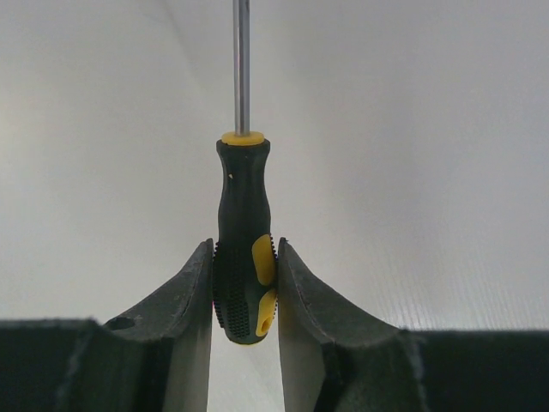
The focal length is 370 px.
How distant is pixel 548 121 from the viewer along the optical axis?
0.757 ft

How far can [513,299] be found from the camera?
271mm

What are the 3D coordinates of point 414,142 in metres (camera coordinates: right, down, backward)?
(0.085, -0.039, -0.231)

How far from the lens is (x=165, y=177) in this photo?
0.759ft

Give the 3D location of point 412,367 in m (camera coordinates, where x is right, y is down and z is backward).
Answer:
(0.012, 0.014, -0.033)

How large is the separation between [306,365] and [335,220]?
0.185 meters

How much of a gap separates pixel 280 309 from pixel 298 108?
13.9cm

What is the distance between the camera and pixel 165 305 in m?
0.084

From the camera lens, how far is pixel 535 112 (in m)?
0.228

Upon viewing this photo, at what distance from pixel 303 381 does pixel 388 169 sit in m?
0.187

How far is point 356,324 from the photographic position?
72 mm

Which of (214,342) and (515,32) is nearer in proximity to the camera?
(515,32)

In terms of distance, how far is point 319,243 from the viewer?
0.822ft

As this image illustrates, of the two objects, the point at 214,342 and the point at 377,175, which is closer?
the point at 377,175

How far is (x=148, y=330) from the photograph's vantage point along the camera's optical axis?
66mm

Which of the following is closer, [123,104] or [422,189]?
[123,104]

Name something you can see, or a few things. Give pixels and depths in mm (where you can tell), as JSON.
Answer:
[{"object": "thin metal shaft", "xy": [242, 60]}, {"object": "handle", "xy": [240, 223], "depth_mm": 125}, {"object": "screwdriver", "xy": [242, 172], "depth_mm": 123}]
